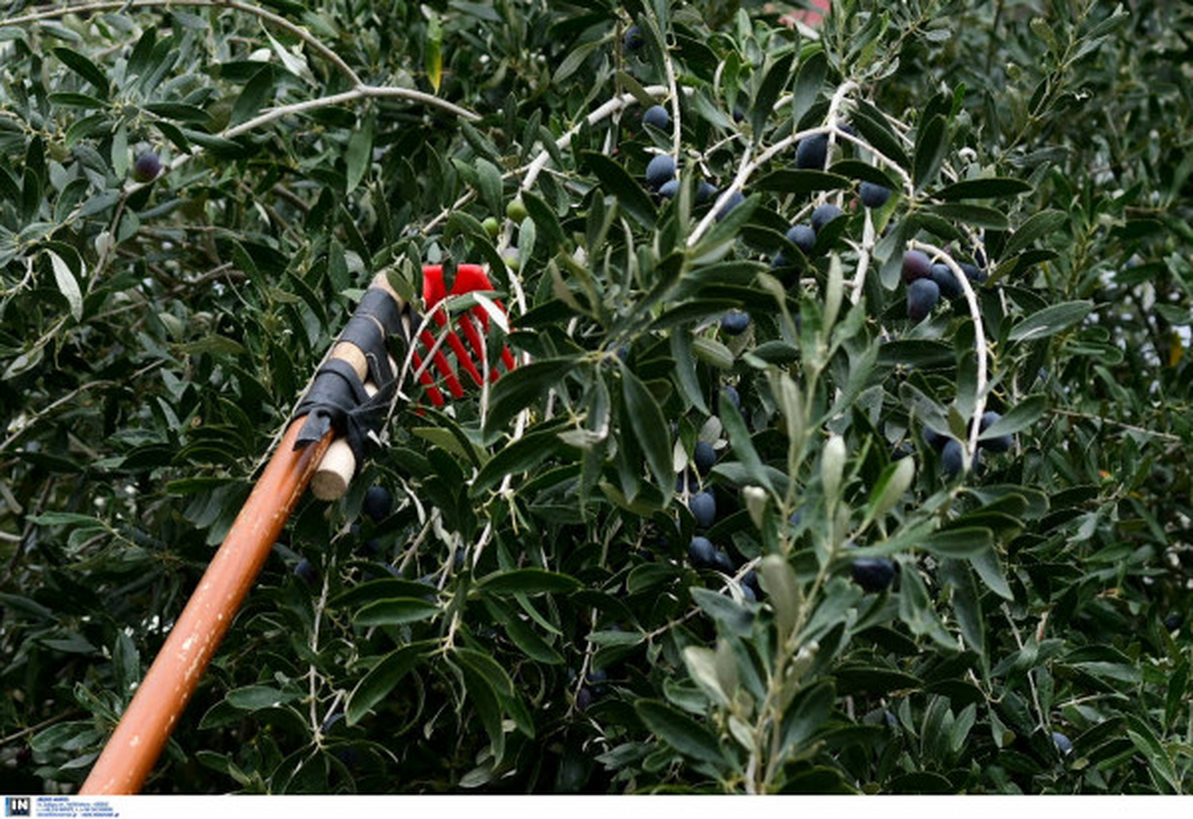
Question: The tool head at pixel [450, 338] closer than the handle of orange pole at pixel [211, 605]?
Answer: no

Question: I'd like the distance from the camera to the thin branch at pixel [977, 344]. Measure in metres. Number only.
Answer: 1.213

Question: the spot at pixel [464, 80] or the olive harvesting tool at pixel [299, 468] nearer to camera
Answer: olive harvesting tool at pixel [299, 468]

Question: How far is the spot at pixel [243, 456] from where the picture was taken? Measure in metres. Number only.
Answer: 1.425

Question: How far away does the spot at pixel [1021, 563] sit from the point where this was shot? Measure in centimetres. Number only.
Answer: 142.3

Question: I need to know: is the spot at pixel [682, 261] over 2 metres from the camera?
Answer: no

